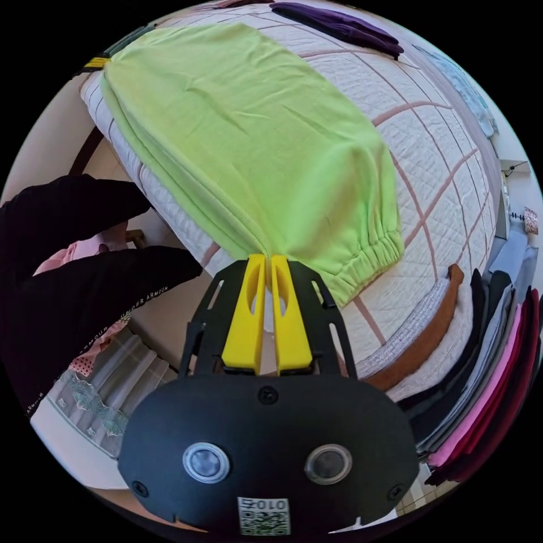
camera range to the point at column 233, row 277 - 0.097 metres
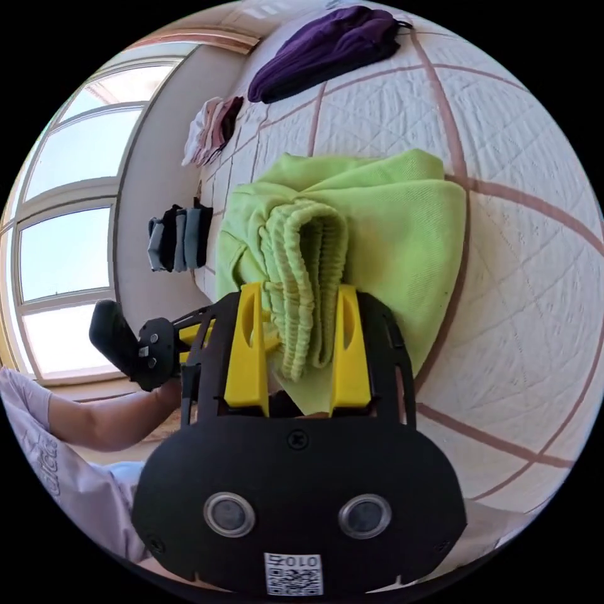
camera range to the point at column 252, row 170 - 0.241 metres
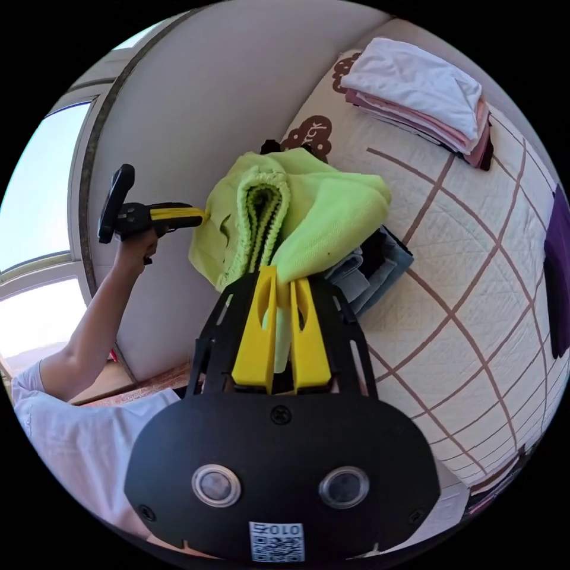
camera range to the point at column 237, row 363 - 0.065 metres
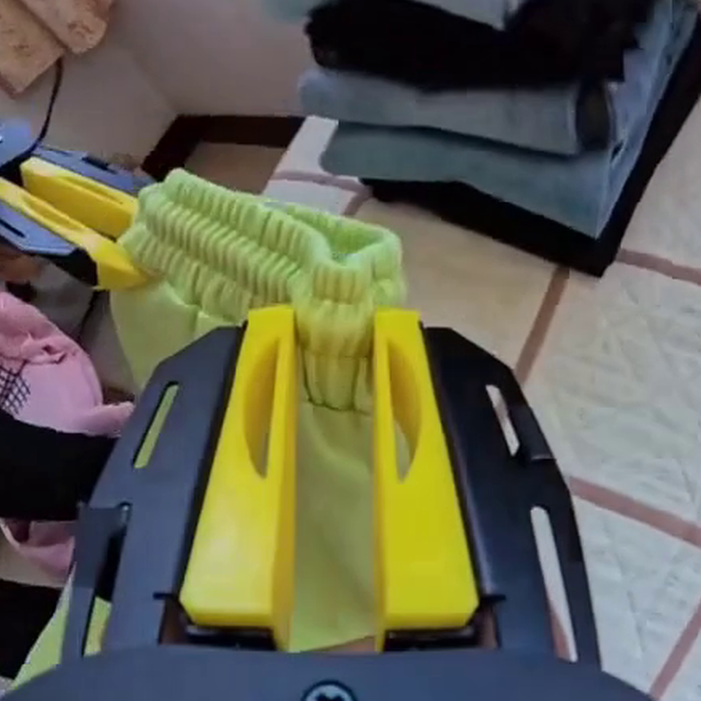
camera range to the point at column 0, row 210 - 0.179 metres
